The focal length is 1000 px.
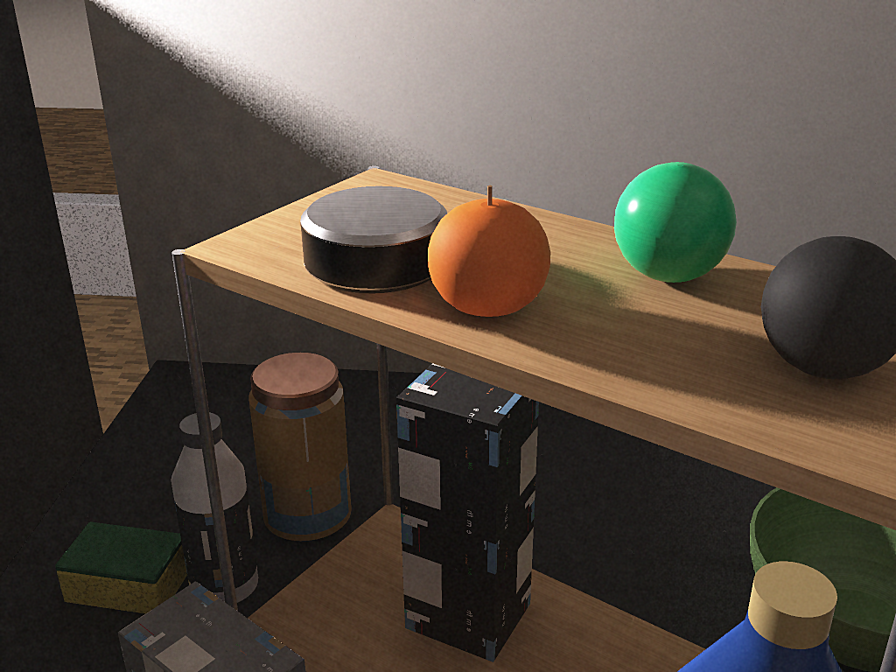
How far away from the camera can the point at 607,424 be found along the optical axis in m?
0.468

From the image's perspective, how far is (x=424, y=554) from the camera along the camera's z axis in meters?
0.715

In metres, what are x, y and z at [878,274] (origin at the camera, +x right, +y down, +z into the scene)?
(0.189, -0.027, 0.439)

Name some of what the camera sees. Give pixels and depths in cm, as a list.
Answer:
- sponge (122, 568): 78.6 cm
- jar (300, 445): 81.7 cm

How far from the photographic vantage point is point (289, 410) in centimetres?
80.6

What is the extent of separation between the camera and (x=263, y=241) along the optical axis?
2.054 feet

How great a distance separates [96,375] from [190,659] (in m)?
2.318

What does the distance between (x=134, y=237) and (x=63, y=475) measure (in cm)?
28.9

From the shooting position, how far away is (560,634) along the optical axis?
0.756 meters

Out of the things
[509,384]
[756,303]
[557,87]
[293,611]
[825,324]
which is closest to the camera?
[825,324]

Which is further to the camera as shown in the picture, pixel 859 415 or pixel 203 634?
pixel 203 634

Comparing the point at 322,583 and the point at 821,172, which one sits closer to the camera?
the point at 322,583

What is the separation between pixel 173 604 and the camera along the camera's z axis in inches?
27.90

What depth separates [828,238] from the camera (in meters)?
0.460

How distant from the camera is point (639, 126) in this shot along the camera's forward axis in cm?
96.2

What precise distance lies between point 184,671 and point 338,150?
541mm

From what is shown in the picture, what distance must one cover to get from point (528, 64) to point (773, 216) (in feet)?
0.939

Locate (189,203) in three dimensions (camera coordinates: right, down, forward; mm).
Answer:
(-272, -139, 1053)
